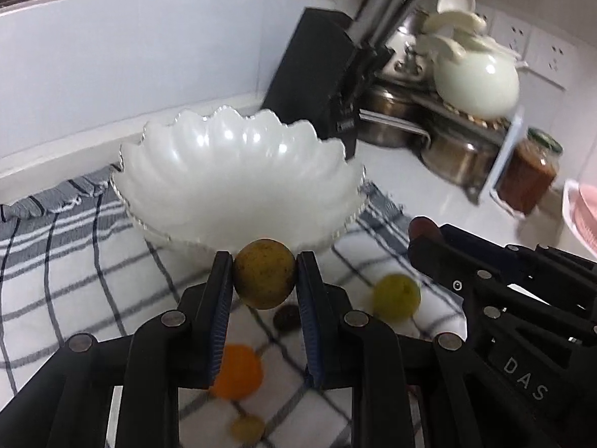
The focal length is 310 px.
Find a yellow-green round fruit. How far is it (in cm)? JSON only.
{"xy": [265, 280], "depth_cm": 10.9}
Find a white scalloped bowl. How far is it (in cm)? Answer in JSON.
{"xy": [237, 176], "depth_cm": 42.2}
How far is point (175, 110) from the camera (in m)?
0.47
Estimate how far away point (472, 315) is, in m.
0.09
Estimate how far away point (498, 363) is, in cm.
6.3
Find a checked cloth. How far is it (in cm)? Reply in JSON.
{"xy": [12, 292], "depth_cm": 22.6}
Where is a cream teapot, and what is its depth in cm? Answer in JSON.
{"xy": [475, 79], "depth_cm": 36.8}
